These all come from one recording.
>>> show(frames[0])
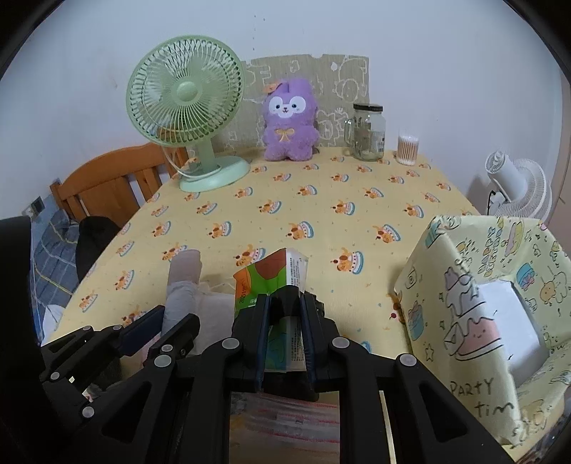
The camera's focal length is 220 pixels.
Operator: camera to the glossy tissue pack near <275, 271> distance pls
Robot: 5.2 inches.
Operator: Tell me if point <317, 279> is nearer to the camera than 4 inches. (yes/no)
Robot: No.
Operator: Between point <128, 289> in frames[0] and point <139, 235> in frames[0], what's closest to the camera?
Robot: Point <128, 289> in frames[0].
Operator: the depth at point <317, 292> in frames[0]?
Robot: 8.6 inches.
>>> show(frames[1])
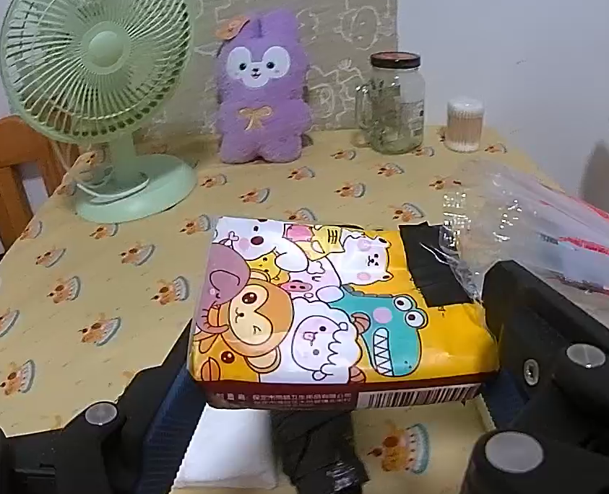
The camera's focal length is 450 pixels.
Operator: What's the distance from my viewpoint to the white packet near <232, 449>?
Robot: 9.5 inches.
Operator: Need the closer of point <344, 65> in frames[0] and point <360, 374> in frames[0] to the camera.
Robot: Point <360, 374> in frames[0].
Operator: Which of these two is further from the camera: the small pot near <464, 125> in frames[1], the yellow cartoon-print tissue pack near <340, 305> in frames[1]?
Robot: The small pot.
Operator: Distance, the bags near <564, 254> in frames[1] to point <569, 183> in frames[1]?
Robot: 34.9 inches.
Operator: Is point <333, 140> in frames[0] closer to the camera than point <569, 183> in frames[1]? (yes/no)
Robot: Yes.
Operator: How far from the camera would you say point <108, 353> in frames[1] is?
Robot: 13.2 inches.
